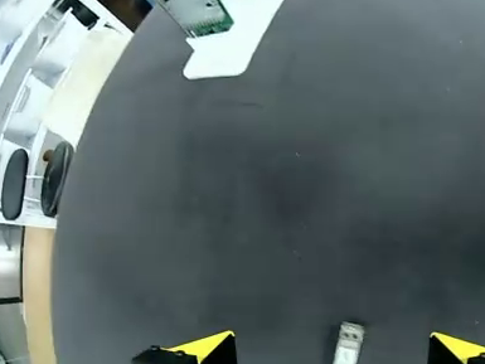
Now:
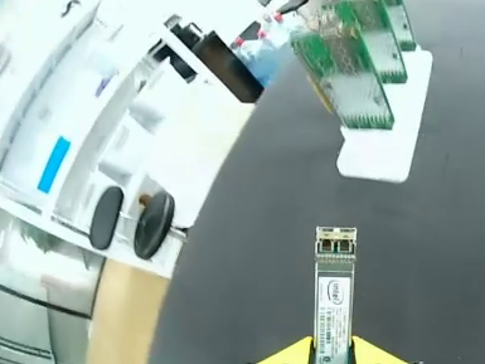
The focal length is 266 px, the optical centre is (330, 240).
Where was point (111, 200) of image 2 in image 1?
[17, 165]
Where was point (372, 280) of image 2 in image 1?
[203, 170]
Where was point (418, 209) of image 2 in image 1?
[250, 98]
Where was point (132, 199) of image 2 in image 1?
[37, 158]
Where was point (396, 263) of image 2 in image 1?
[224, 151]
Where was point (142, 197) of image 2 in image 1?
[46, 153]
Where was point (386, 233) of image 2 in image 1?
[218, 124]
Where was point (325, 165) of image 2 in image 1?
[175, 74]
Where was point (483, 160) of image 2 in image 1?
[326, 48]
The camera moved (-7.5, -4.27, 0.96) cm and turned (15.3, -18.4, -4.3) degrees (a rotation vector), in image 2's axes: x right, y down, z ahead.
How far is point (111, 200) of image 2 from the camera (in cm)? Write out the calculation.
In image 1: (17, 165)
Lens distortion: too large to triangulate
Estimated depth ≈ 91.9 cm
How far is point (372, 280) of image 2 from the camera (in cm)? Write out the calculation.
In image 1: (203, 170)
Lens distortion: too large to triangulate
Estimated depth ≈ 23.9 cm
